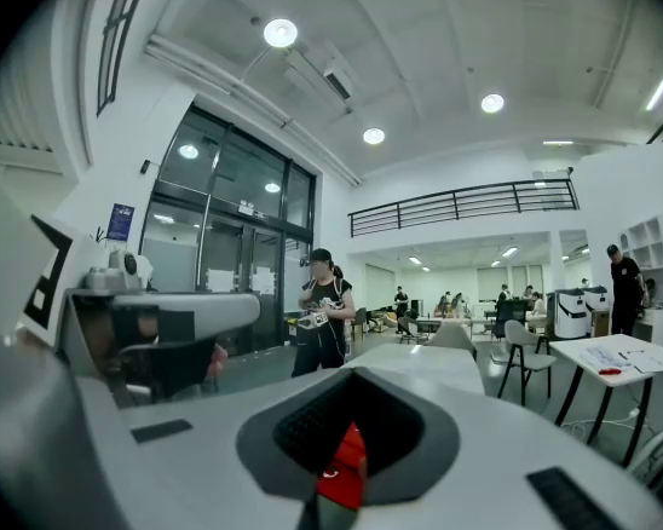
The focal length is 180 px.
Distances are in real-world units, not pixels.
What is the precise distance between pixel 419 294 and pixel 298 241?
176.82 inches

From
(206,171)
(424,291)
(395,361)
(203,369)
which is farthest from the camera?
(424,291)

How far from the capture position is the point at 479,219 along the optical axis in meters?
3.29

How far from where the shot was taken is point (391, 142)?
436.5 centimetres

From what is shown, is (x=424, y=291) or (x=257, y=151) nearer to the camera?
(x=257, y=151)

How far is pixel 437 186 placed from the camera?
4.09 metres

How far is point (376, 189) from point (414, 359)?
527.5 cm

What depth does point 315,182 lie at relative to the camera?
497.6 centimetres

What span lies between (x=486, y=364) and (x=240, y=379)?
3583 mm

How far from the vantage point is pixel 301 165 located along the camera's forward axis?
452.2 cm

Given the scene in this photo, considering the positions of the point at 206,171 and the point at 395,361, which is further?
the point at 206,171

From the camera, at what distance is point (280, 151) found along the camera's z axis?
4.03 metres

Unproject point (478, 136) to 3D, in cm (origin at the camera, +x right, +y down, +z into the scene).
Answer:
(364.3, -343.5, 331.2)

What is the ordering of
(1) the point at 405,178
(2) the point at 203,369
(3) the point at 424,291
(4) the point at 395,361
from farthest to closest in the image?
(3) the point at 424,291
(1) the point at 405,178
(4) the point at 395,361
(2) the point at 203,369

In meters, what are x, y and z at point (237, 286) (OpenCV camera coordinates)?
(-1.694, 0.362, 3.143)

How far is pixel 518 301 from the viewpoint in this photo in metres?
1.79

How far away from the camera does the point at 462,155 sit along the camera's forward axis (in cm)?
372.7

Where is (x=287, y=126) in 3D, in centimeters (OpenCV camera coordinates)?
(-104.4, -310.0, 359.8)

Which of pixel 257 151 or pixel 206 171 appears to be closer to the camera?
pixel 206 171

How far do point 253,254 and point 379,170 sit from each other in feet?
14.49

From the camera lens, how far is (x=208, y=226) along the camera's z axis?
2817 mm

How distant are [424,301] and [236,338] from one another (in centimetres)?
571.4

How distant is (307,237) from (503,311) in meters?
4.26
